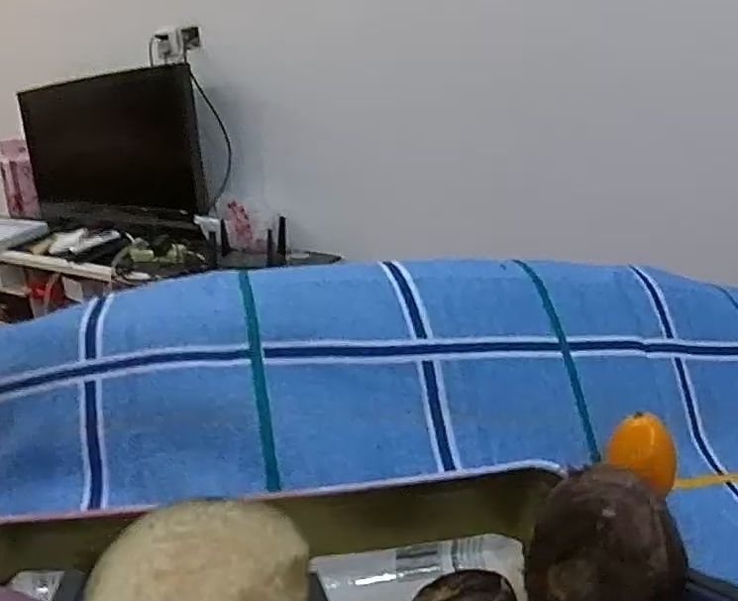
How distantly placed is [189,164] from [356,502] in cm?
157.3

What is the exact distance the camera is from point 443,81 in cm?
138.1

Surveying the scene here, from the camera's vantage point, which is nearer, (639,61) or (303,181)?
(639,61)

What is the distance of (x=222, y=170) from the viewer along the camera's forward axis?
1736 mm

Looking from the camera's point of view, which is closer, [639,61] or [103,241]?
[639,61]

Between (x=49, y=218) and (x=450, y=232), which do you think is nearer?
(x=450, y=232)

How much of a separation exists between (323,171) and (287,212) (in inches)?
6.75

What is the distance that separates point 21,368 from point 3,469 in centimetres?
5.1

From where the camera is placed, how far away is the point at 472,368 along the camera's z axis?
29.0cm

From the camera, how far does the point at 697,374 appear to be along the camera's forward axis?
1.044ft

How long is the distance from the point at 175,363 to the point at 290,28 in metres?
1.448

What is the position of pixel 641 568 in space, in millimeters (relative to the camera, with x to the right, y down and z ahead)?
(61, 50, 110)

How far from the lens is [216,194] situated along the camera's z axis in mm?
1771

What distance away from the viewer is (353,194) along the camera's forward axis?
1.583 metres

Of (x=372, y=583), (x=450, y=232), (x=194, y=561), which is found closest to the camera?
(x=194, y=561)

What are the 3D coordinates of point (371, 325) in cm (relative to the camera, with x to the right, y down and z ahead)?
(0.1, 1.2, 29.2)

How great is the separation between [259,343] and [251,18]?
150.5 centimetres

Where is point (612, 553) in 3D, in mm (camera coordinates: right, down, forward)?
(55, 48, 114)

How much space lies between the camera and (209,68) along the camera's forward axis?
1639 millimetres

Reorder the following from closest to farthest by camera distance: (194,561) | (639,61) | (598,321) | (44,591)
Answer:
1. (194,561)
2. (44,591)
3. (598,321)
4. (639,61)

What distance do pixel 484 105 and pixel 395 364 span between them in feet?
3.975

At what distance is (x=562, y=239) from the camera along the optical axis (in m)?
1.373

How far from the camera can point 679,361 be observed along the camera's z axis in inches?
12.58
